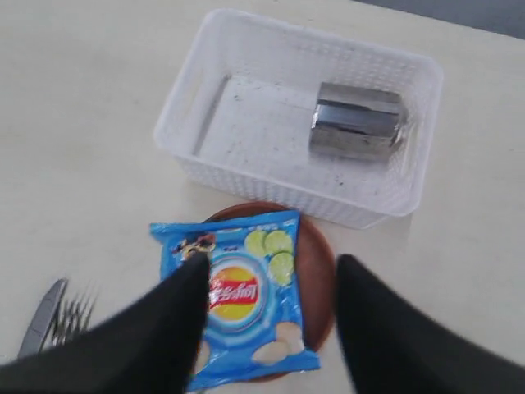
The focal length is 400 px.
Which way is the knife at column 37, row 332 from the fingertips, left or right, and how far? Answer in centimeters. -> Left 19.4 cm
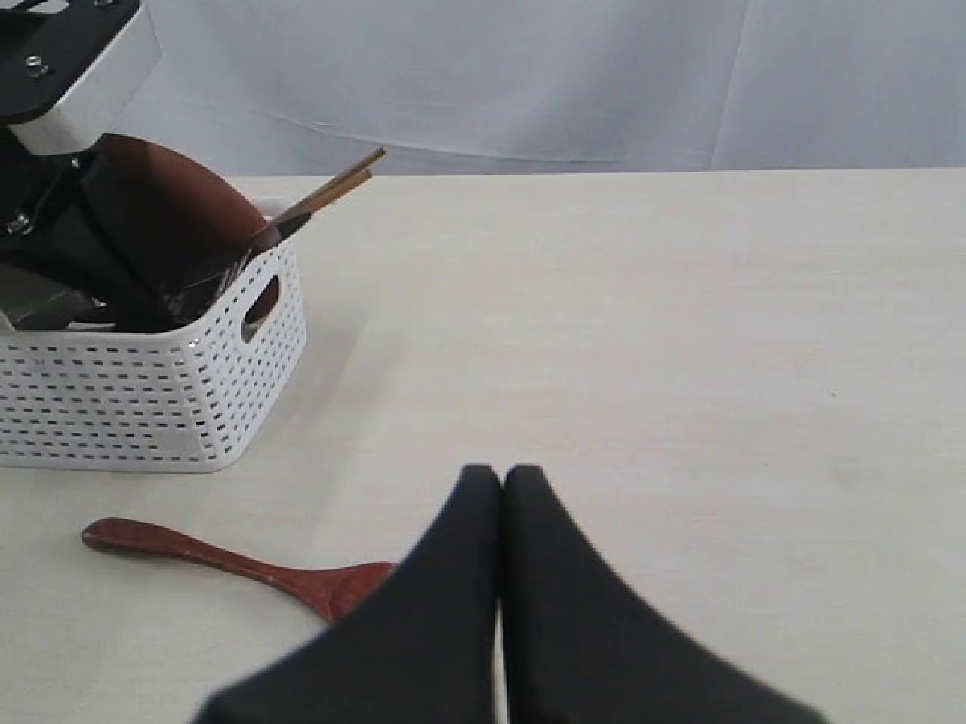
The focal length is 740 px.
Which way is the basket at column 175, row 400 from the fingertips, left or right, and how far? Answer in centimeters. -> Left 14.4 cm
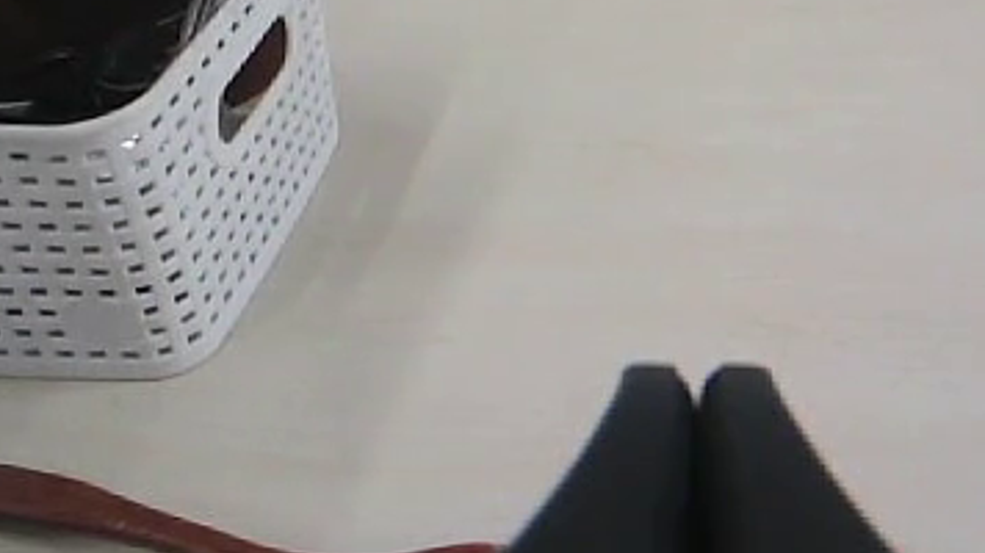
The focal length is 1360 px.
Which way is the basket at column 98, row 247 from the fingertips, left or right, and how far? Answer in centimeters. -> Left 14.4 cm
